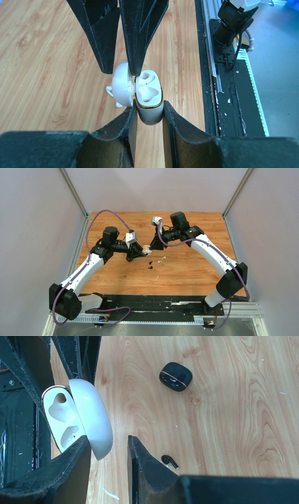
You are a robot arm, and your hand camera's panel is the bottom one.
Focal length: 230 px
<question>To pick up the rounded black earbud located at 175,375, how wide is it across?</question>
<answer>5.2 centimeters</answer>
